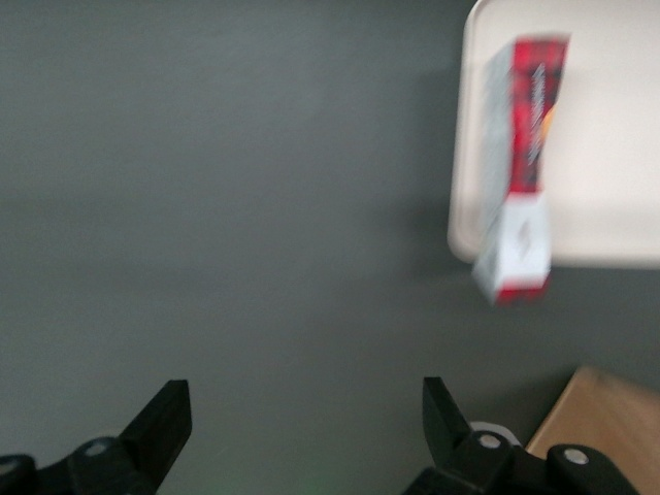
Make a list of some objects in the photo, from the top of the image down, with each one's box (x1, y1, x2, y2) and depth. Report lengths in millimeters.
- white tray: [449, 0, 660, 267], 411 mm
- red and white box: [473, 34, 568, 303], 372 mm

